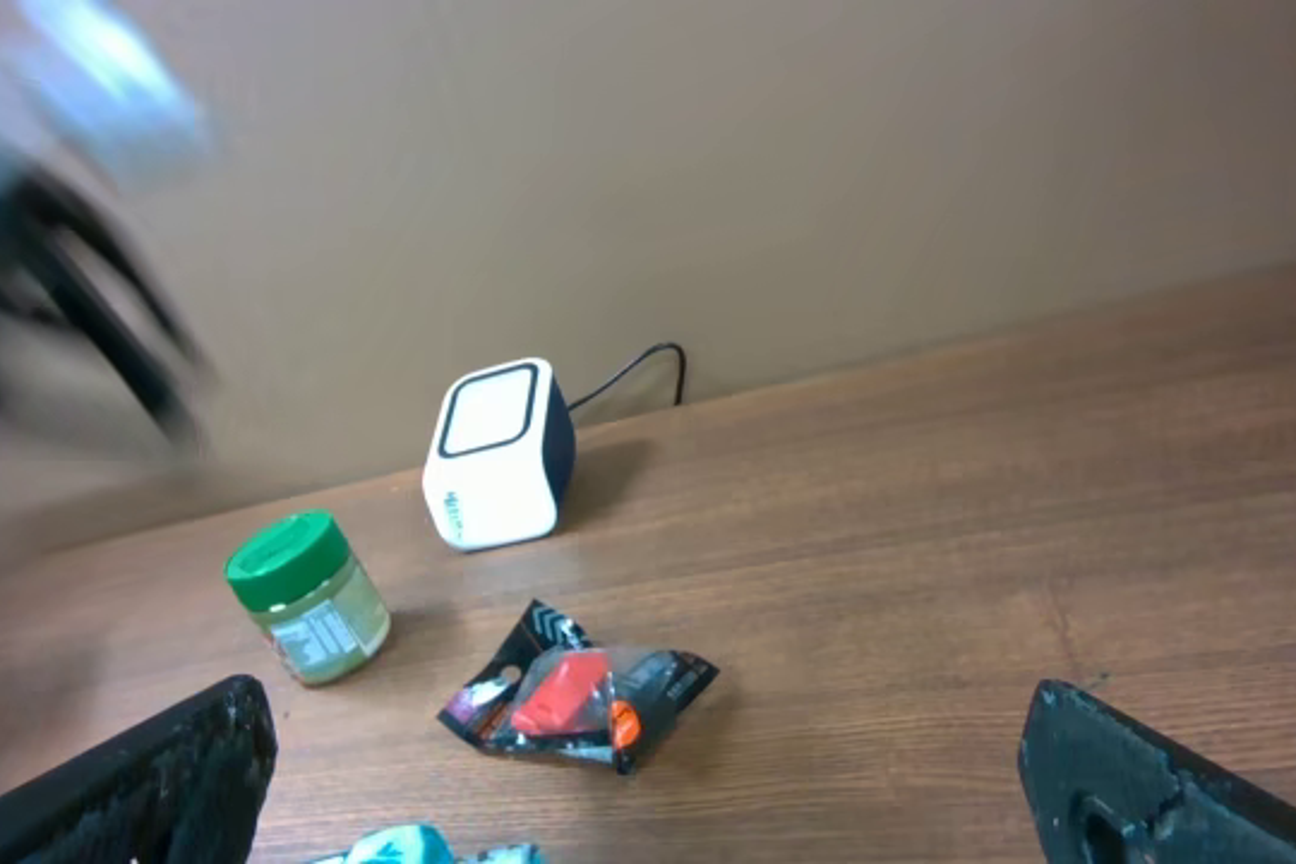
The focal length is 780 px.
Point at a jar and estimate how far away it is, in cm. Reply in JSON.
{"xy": [296, 574], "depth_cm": 42.6}
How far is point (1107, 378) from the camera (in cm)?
47.9
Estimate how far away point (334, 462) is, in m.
0.74
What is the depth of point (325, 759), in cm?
39.7
